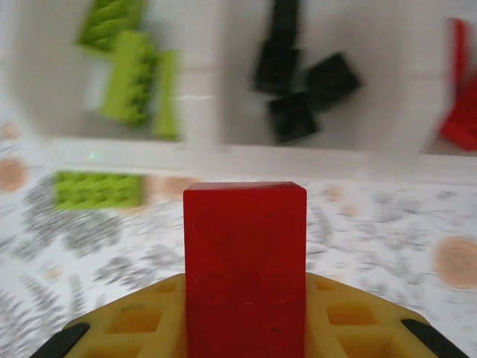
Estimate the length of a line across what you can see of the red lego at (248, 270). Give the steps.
Real size ≈ 3.0 cm
Edges: (185, 270), (305, 270)
Apparent size = 305 - 185 = 120 px
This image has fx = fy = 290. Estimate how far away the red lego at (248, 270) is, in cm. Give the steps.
Distance from the camera = focal length * real size / apparent size = 290 * 3.0 / 120 = 7.2 cm
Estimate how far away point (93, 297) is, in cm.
23.0
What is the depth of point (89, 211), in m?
0.235
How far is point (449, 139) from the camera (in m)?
0.210
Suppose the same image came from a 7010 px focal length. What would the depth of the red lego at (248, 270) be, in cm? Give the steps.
Distance from the camera = focal length * real size / apparent size = 7010 * 3.0 / 120 = 175.2 cm
